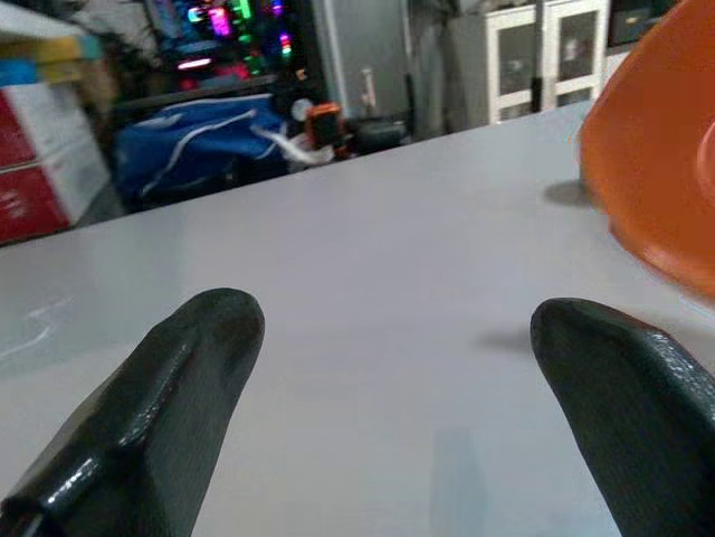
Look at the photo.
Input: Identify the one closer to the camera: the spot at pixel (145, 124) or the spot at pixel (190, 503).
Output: The spot at pixel (190, 503)
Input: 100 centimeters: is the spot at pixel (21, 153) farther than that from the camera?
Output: No
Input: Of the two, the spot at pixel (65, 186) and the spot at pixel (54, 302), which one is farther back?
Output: The spot at pixel (65, 186)
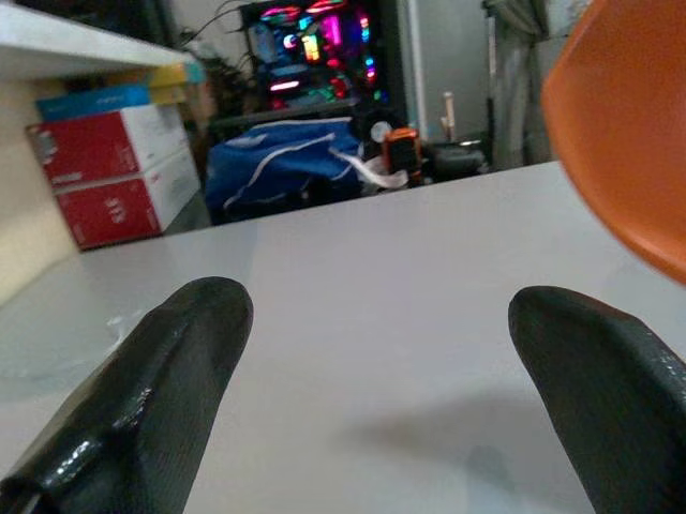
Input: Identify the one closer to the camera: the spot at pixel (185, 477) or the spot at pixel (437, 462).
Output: The spot at pixel (185, 477)
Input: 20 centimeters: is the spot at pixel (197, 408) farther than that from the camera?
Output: No
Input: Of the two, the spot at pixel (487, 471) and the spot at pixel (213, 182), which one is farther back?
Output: The spot at pixel (213, 182)
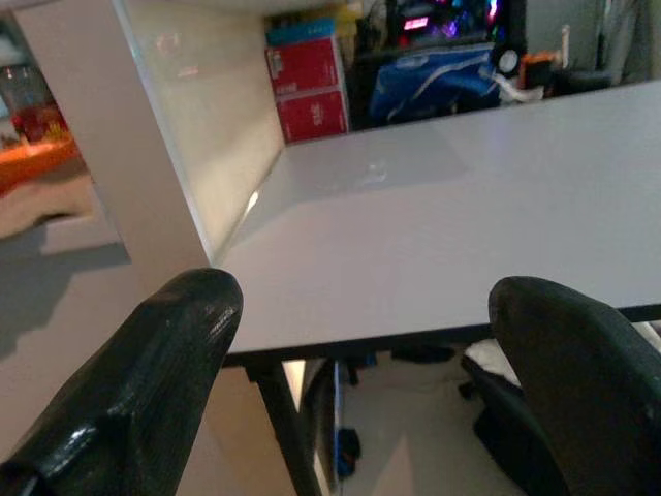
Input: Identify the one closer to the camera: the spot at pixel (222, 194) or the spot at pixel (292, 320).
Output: The spot at pixel (292, 320)
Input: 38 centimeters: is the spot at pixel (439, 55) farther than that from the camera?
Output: Yes
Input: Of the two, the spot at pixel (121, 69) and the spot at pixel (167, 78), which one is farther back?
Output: The spot at pixel (167, 78)
